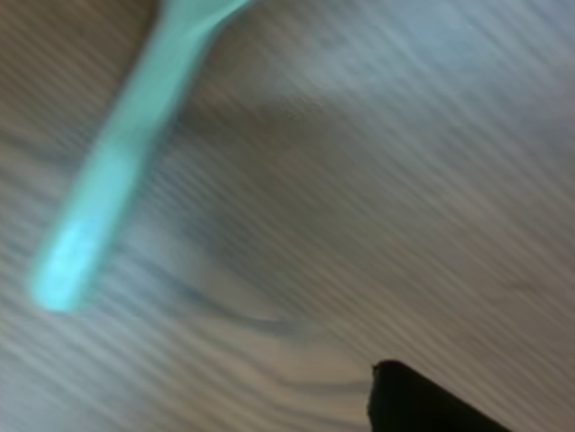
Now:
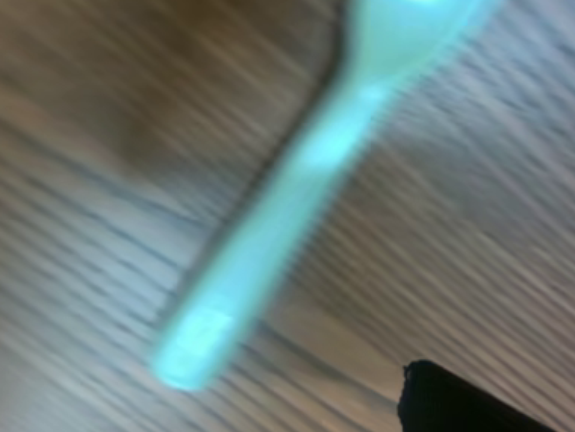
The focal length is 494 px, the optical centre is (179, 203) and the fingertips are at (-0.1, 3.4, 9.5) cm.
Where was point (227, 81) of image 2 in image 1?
[81, 21]
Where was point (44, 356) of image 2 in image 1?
out of view
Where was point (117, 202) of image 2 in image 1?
out of view
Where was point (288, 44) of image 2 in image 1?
out of view
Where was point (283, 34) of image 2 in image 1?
out of view
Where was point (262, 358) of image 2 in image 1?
[133, 281]
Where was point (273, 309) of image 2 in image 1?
[136, 235]
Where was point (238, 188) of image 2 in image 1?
[96, 121]
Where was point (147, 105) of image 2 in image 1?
[12, 45]
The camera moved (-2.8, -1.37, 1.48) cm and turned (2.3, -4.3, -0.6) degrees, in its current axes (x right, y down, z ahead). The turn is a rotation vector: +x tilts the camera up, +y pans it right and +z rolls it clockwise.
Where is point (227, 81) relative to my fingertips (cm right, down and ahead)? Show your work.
In image 1: (81, 21)
Lens distortion: small
Corrected for the turn = (81, 21) rotated by (-2.3, 4.3, 0.6) degrees = (122, 44)
Disparity in x = 122 − 227 = -105 px
Pixels from centre = 122 − 179 = -57 px
Depth = (focal length × move right − pixels from centre × move ahead) / disparity = (494 × (-2.8) − (-57) × 1.48) / (-105) = (-1383.2 − (-84.36)) / (-105) = -1298.84 / (-105) = 12.4 cm
Right of the camera = (x − centre x) × depth / focal length = (227 − 179) × 12.4 / 494 = 1.2 cm
Down from the camera = (y − centre y) × depth / focal length = (81 − 203) × 12.4 / 494 = -3.1 cm
Offset = (right, down, depth) − fingertips = (1.2, -3.1, 12.4) − (-0.1, 3.4, 9.5) = (1.3, -6.5, 2.9) cm
If I closed now, would that point be between the fingertips? no
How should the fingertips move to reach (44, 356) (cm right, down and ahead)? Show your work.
In image 1: out of view, so can't triangulate
Depth ≈ 16.4 cm
Right of the camera = (x − centre x) × depth / focal length = (44 − 179) × 16.4 / 494 = -4.5 cm
Down from the camera = (y − centre y) × depth / focal length = (356 − 203) × 16.4 / 494 = 5.1 cm
Offset = (right, down, depth) − fingertips = (-4.5, 5.1, 16.4) − (-0.1, 3.4, 9.5) = (-4.4, 1.7, 6.9) cm
If I closed now, would that point be between the fingertips? no
